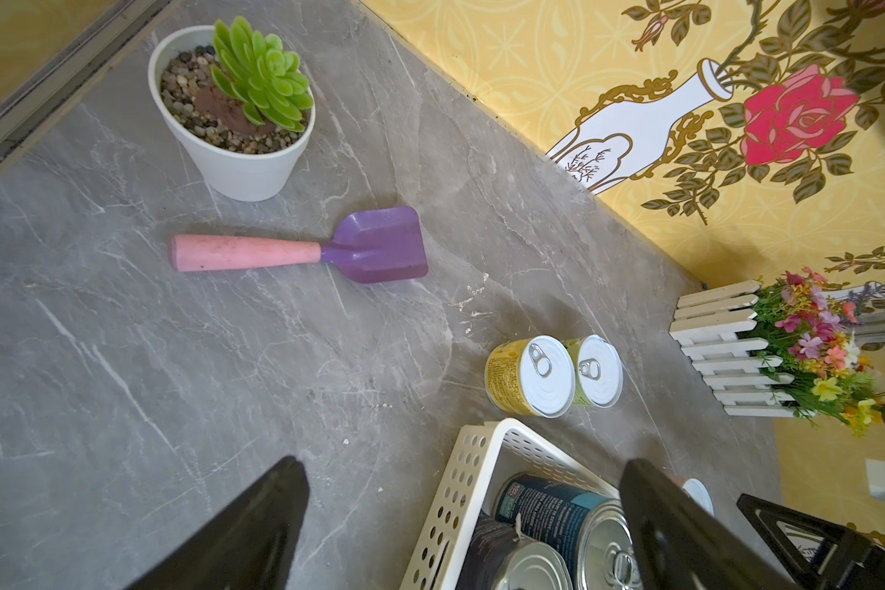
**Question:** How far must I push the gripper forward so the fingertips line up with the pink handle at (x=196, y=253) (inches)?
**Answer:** 6.3 in.

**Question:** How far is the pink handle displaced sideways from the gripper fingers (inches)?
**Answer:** 7.3 in to the left.

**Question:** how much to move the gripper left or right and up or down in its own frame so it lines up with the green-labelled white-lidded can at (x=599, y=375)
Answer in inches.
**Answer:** 6.3 in to the right, 6.4 in down.

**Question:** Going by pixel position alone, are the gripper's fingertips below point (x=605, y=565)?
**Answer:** No.

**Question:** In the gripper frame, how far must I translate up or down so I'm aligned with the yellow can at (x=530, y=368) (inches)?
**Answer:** 4.9 in down.

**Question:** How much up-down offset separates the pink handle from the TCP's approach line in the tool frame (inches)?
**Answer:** 0.1 in up.

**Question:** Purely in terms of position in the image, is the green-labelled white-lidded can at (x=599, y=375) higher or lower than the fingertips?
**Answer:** Higher.

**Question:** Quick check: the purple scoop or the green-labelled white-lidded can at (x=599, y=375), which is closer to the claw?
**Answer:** The purple scoop.

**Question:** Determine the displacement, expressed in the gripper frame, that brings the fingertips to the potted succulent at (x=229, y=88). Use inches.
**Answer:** 5.4 in to the left, 3.9 in up, 6.6 in forward.

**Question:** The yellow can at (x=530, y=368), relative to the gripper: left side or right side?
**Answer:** Right.

